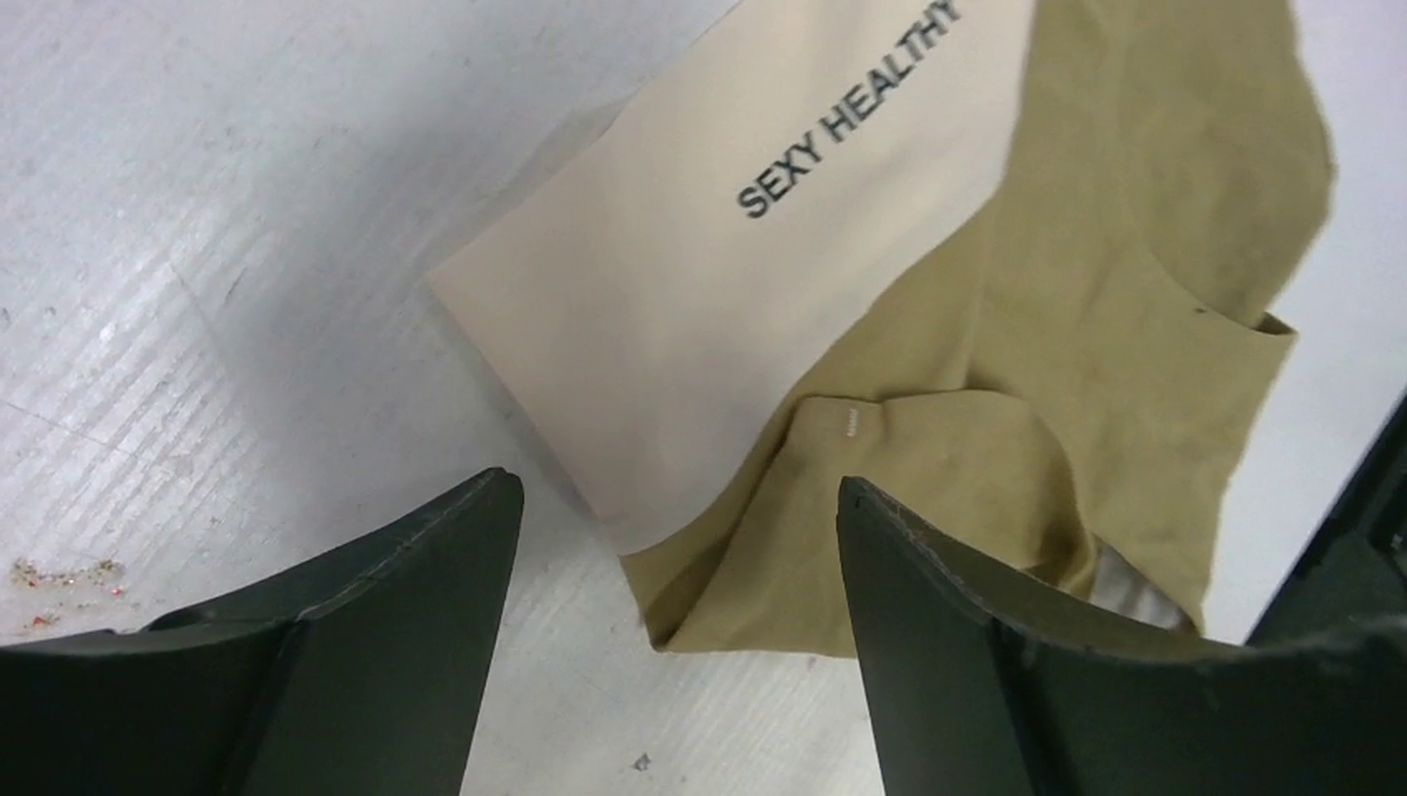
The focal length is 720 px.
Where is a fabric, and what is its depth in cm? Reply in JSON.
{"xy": [652, 297], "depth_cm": 15.5}
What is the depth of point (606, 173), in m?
0.145
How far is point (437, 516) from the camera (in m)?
0.113
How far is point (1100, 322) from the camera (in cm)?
21.1
